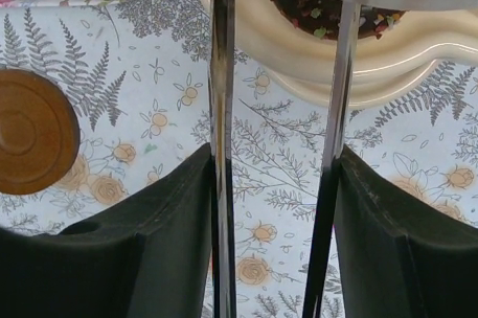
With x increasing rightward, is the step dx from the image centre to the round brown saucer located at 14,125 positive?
No
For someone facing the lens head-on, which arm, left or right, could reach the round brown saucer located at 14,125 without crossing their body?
Right
